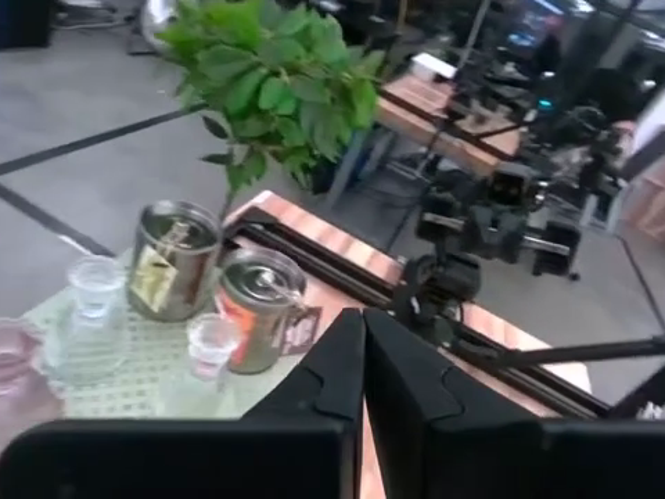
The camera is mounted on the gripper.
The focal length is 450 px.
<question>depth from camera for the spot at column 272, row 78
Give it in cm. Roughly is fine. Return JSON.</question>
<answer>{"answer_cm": 37}</answer>
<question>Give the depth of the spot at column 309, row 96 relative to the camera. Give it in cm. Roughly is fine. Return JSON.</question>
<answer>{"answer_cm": 39}</answer>
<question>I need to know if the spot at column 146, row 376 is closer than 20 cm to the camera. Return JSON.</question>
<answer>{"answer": false}</answer>
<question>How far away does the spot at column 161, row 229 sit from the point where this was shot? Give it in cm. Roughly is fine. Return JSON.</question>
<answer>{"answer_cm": 39}</answer>
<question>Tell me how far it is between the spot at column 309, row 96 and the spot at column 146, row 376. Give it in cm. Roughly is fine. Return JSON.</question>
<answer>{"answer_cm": 28}</answer>
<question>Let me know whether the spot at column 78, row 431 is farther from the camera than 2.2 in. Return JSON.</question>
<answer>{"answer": false}</answer>
